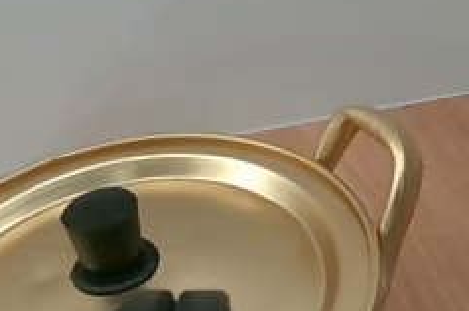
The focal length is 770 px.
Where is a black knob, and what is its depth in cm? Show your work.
Pixel: (119, 258)
Endpoints: (101, 190), (119, 291)
Apparent size = sqrt((119 - 101)^2 + (291 - 190)^2) = 103 px
Actual size ≈ 3.1 cm
Distance from the camera = focal length * actual size / apparent size = 770 * 3.1 / 103 = 23.2 cm
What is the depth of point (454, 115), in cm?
43.6
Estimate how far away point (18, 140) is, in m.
0.437
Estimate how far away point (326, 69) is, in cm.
43.8
